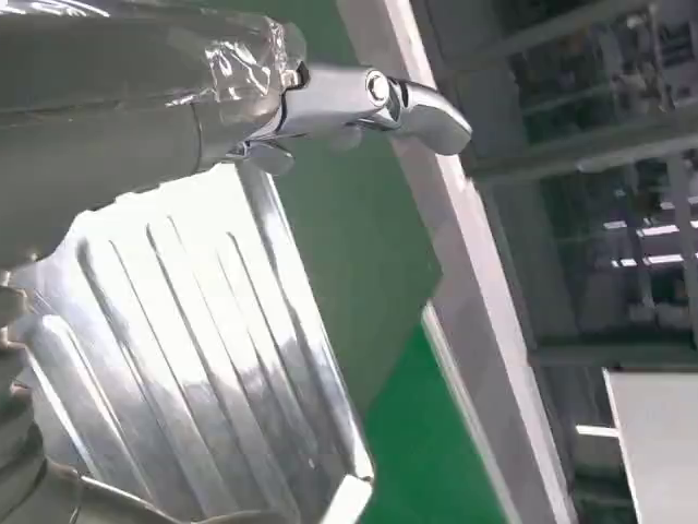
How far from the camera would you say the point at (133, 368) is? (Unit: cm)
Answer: 26.2 cm
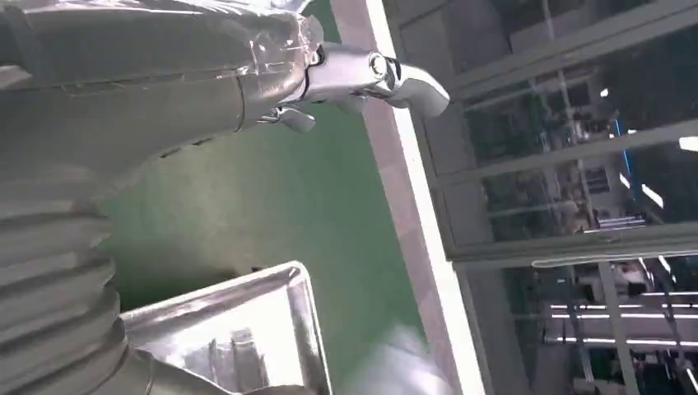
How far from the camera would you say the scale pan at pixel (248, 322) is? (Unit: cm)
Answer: 29.9 cm
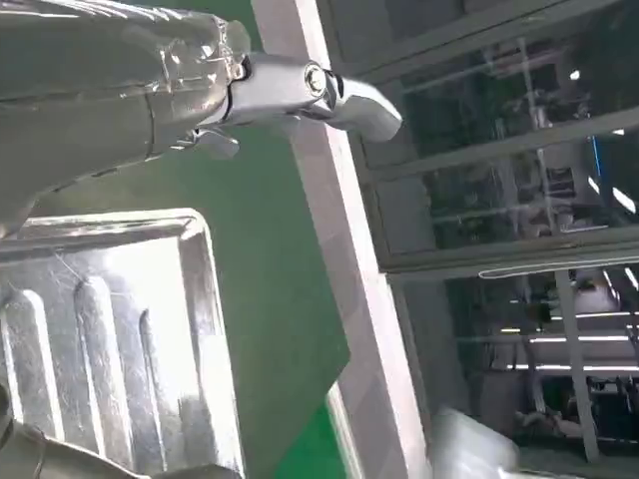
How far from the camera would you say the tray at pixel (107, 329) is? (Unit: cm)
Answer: 27.1 cm
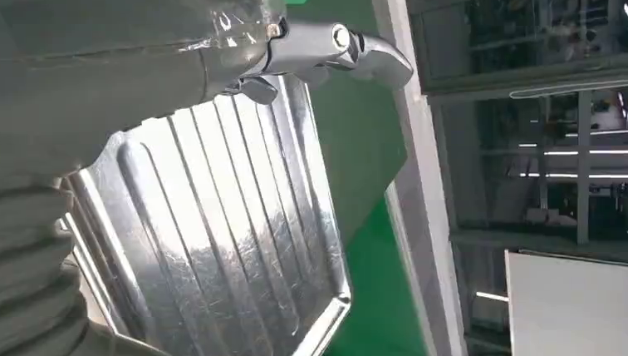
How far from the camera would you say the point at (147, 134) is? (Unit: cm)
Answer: 22.8 cm
